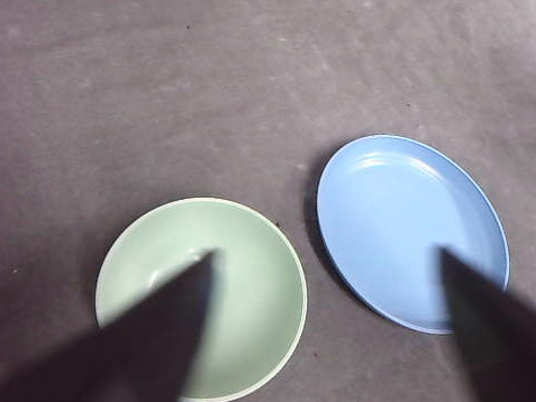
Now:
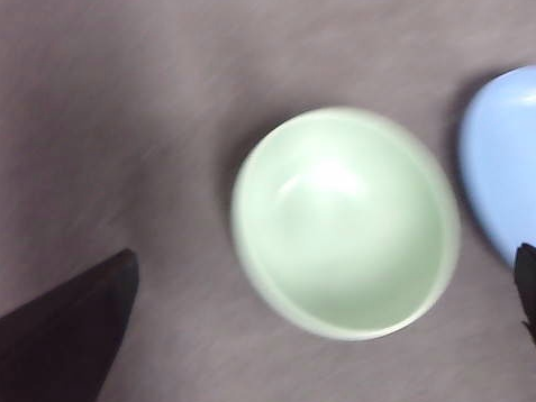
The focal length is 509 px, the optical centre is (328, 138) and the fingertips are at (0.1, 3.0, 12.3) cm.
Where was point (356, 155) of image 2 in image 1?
[220, 234]
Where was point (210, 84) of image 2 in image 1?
[75, 196]
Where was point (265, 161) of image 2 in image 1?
[129, 251]
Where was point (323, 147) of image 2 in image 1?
[186, 232]
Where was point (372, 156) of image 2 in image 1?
[234, 233]
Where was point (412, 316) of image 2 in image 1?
[276, 368]
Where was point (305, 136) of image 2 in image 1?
[168, 223]
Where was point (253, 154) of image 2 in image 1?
[112, 247]
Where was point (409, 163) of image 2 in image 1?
[267, 234]
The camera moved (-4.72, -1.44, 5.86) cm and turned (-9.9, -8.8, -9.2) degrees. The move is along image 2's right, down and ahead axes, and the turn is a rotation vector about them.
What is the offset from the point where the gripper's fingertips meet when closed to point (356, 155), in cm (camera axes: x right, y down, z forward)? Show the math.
Match in image 1: (220, 234)
Lens distortion: small
With the camera's turn undone = (220, 234) rotated by (9.9, 8.8, 9.2) degrees = (294, 132)
Shift in x = 294 - 356 = -62 px
Pixels from centre = 294 - 328 = -34 px
Depth = (focal length * move right - pixels from centre * move ahead) / shift = (509 * (-4.72) - (-34) * 5.86) / (-62) = (-2402.48 - (-199.24)) / (-62) = -2203.24 / (-62) = 35.5 cm
Right of the camera = (x - centre x) * depth / focal length = (356 - 328) * 35.5 / 509 = 2.0 cm
Down from the camera = (y - centre y) * depth / focal length = (155 - 138) * 35.5 / 509 = 1.2 cm
From the fingertips = (right, down, depth) - fingertips = (2.0, 1.2, 35.5) - (0.1, 3.0, 12.3) = (1.9, -1.8, 23.2) cm
Is that point where the fingertips would close? no
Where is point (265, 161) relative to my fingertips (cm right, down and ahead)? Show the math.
Match in image 1: (129, 251)
Lens distortion: small
With the camera's turn undone = (129, 251) rotated by (9.9, 8.8, 9.2) degrees = (210, 133)
Shift in x = 210 - 265 = -55 px
Pixels from centre = 210 - 328 = -118 px
Depth = (focal length * move right - pixels from centre * move ahead) / shift = (509 * (-4.72) - (-118) * 5.86) / (-55) = (-2402.48 - (-691.48)) / (-55) = -1711 / (-55) = 31.1 cm
Right of the camera = (x - centre x) * depth / focal length = (265 - 328) * 31.1 / 509 = -3.8 cm
Down from the camera = (y - centre y) * depth / focal length = (161 - 138) * 31.1 / 509 = 1.4 cm
From the fingertips = (right, down, depth) - fingertips = (-3.8, 1.4, 31.1) - (0.1, 3.0, 12.3) = (-3.9, -1.6, 18.8) cm
Is that point where the fingertips would close? no
